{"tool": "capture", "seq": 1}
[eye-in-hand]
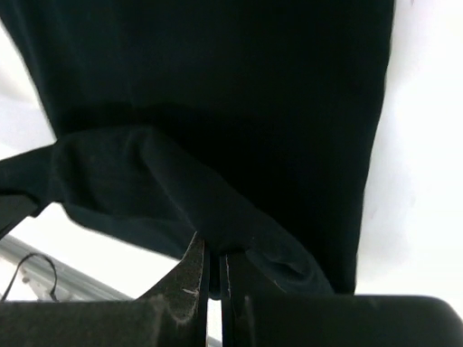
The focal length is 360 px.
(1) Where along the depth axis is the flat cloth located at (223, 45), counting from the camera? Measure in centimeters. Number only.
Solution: 16.3
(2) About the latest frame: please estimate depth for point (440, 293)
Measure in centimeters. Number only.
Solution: 19.5
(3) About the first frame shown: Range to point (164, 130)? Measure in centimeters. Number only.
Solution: 20.6
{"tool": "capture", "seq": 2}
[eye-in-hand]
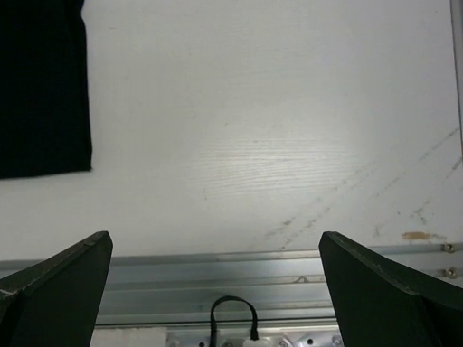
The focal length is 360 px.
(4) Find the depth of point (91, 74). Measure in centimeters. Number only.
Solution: 41.9
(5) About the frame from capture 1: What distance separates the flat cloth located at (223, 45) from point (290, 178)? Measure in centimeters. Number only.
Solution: 7.4
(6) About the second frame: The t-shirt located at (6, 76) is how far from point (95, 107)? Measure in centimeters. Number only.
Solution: 11.2
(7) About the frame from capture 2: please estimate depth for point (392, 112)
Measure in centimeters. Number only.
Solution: 42.9
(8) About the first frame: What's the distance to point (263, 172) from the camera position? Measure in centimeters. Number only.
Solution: 19.2
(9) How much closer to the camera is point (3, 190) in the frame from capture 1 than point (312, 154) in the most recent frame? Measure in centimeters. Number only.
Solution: 20.2
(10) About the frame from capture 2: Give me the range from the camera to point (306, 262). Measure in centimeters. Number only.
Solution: 40.0
